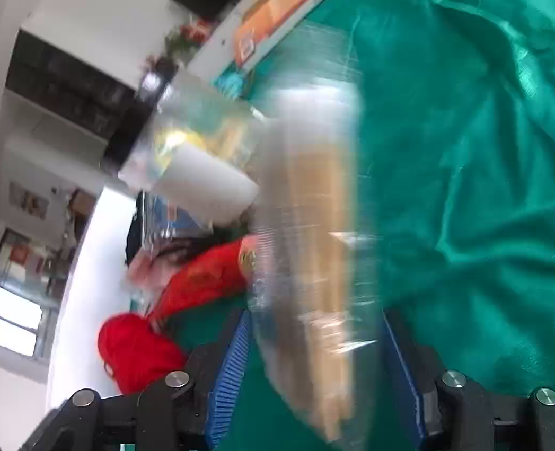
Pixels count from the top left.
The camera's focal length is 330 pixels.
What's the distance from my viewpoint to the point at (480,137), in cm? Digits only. 11.2
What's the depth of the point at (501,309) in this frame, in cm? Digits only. 8.3
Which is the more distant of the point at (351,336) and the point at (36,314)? point at (36,314)
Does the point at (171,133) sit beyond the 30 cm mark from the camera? no
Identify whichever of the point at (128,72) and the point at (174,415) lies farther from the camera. point at (128,72)
